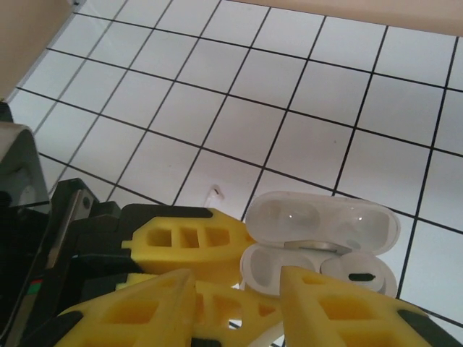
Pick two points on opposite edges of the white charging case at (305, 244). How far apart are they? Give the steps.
Actual span ≈ 5.2 cm
Edges: (257, 242), (389, 249)
Apparent span = √((389 - 257)² + (249 - 242)²) = 132 px
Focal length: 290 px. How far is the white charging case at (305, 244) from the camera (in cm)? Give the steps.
Distance from the camera = focal length · actual span / apparent span = 290 · 5.2 / 132 = 11.4 cm
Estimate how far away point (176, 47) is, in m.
0.515
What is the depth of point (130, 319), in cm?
7.2
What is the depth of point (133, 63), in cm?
51.7
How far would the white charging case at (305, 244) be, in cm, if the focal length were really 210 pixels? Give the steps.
Distance from the camera = focal length · actual span / apparent span = 210 · 5.2 / 132 = 8.3 cm
